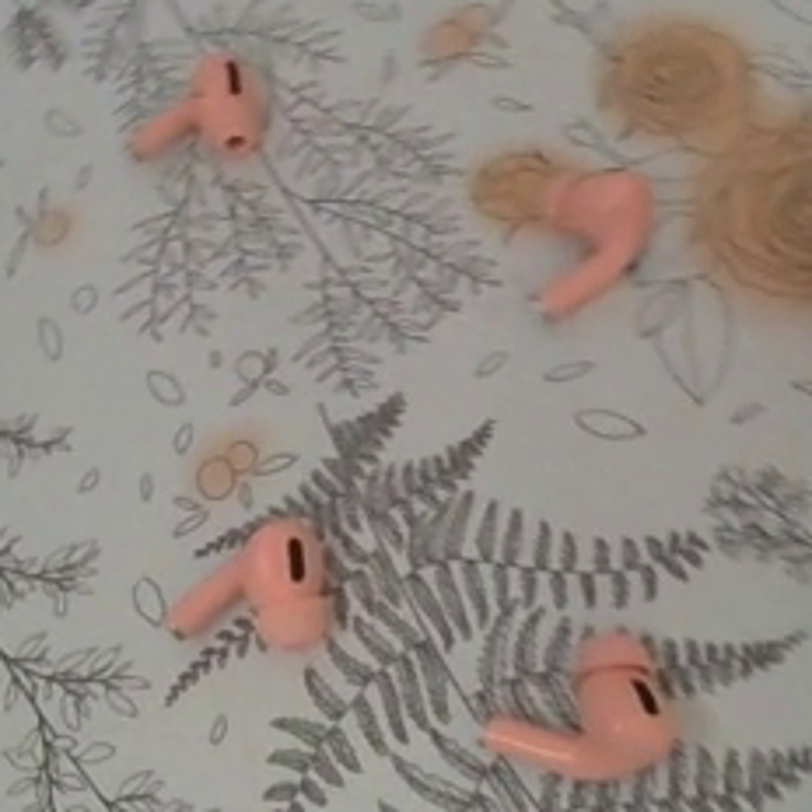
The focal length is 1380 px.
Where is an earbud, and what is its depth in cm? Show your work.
Location: (596, 236)
Opposite edges: (596, 173), (596, 299)
Size in the image = 299 - 173 = 126 px
True size ≈ 2.4 cm
Depth = focal length × true size / size in the image = 1380 × 2.4 / 126 = 26.3 cm
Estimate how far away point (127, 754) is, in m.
0.250
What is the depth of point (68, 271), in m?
0.304
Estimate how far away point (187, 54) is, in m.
0.323
